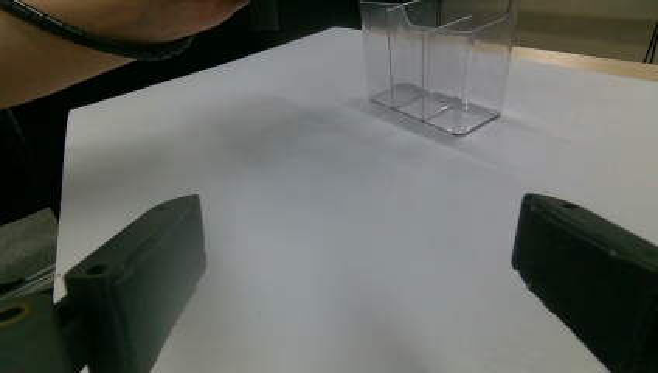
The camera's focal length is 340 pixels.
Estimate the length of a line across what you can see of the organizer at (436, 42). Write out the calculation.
Actual size ≈ 12.9 cm
Edges: (367, 67), (508, 67)
Size in the image = 508 - 367 = 141 px
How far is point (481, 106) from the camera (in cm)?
28.0
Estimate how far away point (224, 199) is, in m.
0.27
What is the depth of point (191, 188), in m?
0.29
